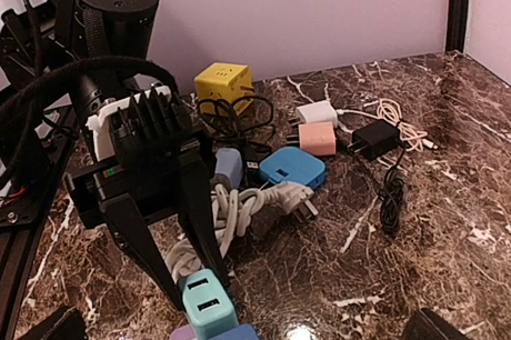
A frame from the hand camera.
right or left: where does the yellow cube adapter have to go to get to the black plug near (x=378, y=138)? Right.
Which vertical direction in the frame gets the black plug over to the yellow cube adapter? Up.
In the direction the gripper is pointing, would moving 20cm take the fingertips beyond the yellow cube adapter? No.
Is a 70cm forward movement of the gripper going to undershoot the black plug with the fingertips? No.
